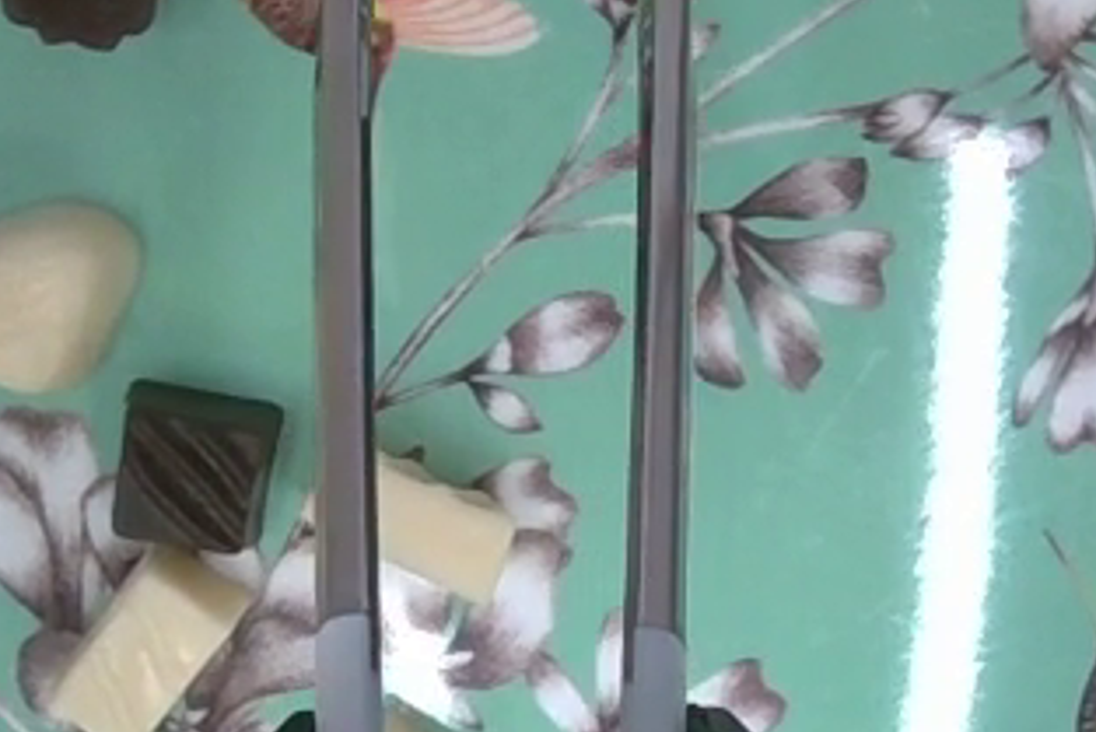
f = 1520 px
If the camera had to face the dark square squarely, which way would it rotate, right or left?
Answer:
left
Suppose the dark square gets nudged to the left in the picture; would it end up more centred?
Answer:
no
